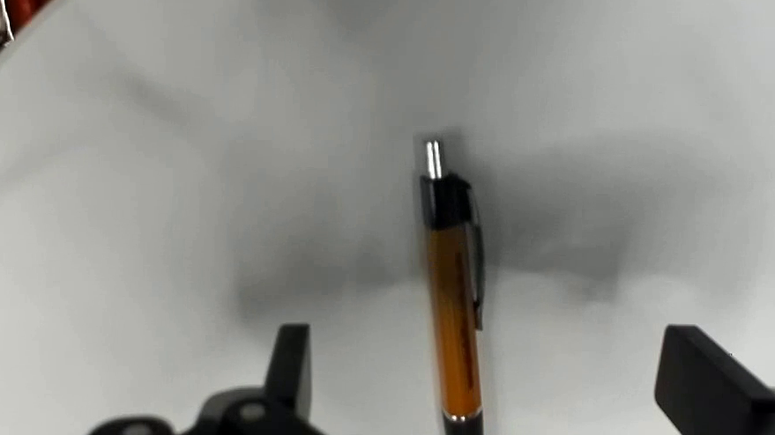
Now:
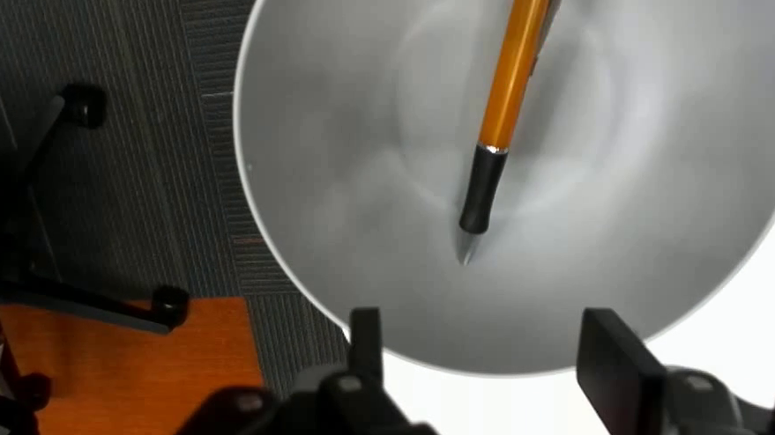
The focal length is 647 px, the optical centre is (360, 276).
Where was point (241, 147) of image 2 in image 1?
out of view
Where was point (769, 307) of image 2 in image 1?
out of view
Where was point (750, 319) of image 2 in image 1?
out of view
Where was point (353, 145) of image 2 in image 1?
out of view
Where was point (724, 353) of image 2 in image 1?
out of view
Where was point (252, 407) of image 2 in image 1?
on the gripper
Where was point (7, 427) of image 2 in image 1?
out of view
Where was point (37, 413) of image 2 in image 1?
out of view
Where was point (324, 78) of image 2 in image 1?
out of view
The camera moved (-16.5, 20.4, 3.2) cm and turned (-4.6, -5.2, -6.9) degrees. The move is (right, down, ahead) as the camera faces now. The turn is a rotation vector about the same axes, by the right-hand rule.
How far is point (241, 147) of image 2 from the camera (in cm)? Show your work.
In image 1: out of view, so can't triangulate
Estimated depth ≈ 21.1 cm
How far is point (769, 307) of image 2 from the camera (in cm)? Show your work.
In image 1: out of view, so can't triangulate
Estimated depth ≈ 28.0 cm
